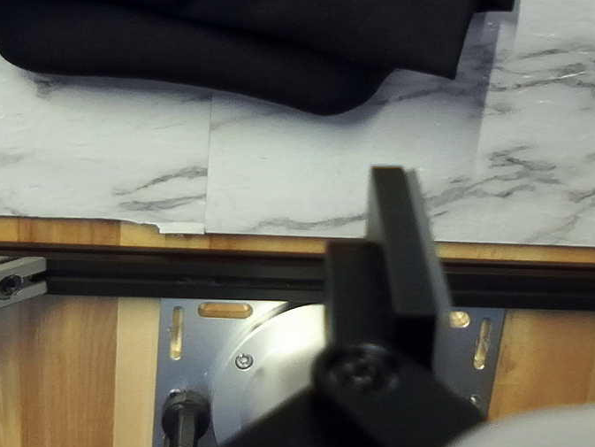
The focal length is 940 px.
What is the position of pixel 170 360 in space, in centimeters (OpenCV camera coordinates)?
(-6.7, 7.2, 49.5)

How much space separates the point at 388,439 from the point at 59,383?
430 mm

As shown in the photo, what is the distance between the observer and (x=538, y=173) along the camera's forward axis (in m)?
0.485

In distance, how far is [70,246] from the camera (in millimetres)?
470

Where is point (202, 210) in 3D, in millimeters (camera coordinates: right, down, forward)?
(-48, -7, 468)

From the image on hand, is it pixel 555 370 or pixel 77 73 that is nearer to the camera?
pixel 77 73

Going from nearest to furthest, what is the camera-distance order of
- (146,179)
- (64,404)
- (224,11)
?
(224,11)
(146,179)
(64,404)

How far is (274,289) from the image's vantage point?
0.484 metres

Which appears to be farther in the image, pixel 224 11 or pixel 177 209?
pixel 177 209

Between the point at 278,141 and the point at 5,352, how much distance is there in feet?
0.593

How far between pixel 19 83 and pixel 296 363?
18.9cm

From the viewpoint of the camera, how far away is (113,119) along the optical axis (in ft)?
1.460

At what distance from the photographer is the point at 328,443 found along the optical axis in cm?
10.0

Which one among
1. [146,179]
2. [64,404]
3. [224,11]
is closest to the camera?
[224,11]

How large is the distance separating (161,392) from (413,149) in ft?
0.608

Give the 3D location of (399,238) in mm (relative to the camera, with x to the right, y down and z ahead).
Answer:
(13, 2, 120)

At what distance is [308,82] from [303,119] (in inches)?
1.03

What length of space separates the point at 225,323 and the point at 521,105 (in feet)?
0.618

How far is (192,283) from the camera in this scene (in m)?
0.470

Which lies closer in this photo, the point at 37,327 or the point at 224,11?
the point at 224,11

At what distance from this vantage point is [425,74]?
1.418 ft

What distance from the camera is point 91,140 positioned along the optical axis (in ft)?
1.467

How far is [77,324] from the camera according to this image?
0.487 metres
